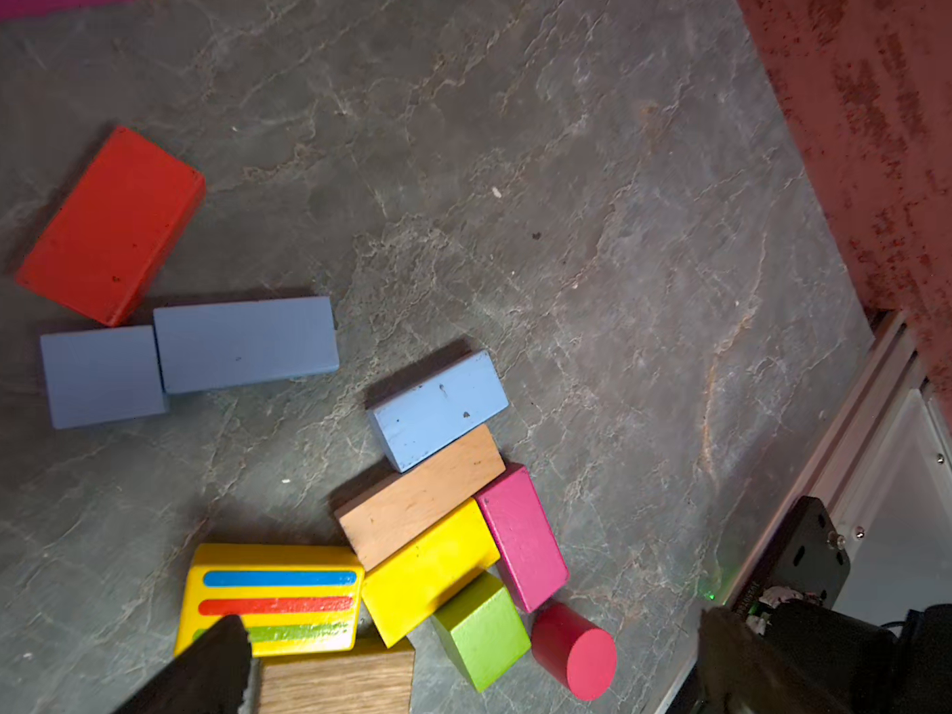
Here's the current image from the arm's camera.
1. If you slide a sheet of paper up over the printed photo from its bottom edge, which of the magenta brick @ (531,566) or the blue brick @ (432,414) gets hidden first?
The magenta brick
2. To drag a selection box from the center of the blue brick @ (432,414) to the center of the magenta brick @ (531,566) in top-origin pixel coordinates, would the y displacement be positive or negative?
Positive
